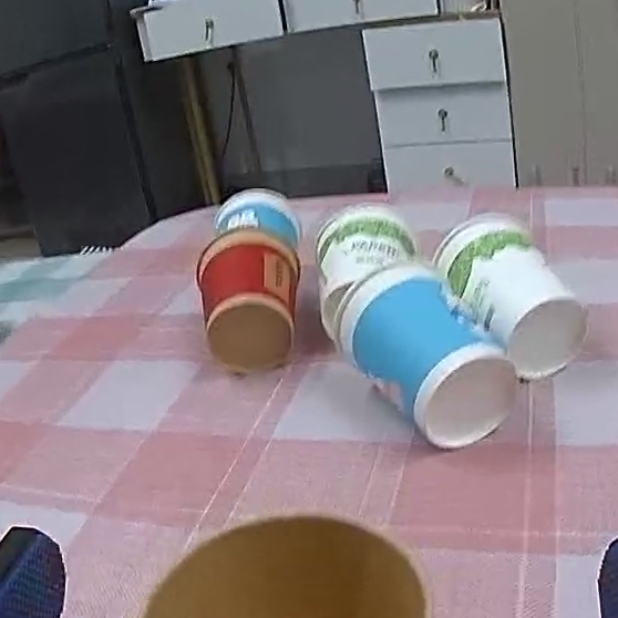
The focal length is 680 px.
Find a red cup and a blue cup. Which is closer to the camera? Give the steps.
Red cup: at (247, 273), depth ≈ 42.3 cm
Blue cup: at (451, 377), depth ≈ 29.7 cm
Compare the depths: 29.7 < 42.3
Answer: blue cup
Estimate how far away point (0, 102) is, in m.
1.937
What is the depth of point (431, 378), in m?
0.301
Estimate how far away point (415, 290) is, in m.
0.338
